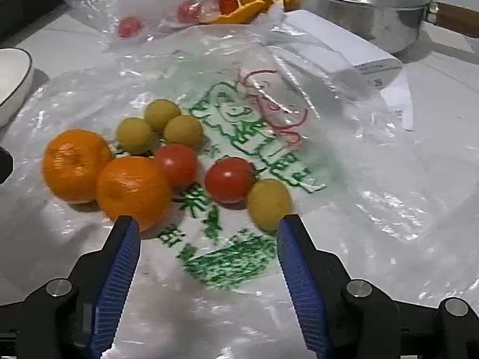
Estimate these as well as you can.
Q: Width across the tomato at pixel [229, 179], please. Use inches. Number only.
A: 1.0
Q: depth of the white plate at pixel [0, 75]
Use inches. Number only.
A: 12.8
